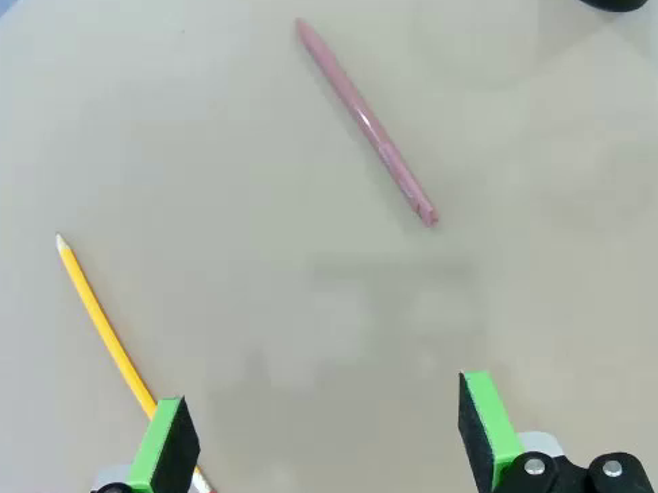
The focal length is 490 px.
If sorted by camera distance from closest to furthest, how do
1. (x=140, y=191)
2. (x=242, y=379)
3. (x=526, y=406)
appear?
1. (x=526, y=406)
2. (x=242, y=379)
3. (x=140, y=191)

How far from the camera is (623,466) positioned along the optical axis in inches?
3.41

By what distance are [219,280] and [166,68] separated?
14.1 centimetres

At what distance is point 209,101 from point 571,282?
0.23 meters

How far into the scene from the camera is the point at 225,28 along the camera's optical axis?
0.926 feet

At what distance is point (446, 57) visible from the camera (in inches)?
10.27

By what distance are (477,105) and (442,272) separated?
0.311 feet

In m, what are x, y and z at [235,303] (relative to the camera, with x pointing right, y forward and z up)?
(-0.050, 0.260, -0.031)

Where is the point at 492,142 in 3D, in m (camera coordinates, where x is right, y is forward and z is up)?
(0.089, 0.251, 0.057)

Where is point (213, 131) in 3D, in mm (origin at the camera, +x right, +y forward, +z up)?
(-67, 274, 67)

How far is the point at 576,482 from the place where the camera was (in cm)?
9.1

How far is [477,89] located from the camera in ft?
0.84

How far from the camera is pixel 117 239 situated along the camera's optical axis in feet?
0.90

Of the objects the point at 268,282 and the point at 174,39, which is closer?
the point at 268,282

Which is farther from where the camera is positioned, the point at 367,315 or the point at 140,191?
the point at 140,191

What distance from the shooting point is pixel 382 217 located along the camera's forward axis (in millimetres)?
255

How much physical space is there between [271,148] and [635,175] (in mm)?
208

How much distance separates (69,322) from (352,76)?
0.743 ft

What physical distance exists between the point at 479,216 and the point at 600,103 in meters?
0.10

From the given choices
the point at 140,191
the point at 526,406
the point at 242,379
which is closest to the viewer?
the point at 526,406

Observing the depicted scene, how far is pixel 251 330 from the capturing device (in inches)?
10.11

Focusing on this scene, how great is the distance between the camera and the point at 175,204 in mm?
272

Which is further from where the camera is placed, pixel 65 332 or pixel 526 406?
pixel 65 332
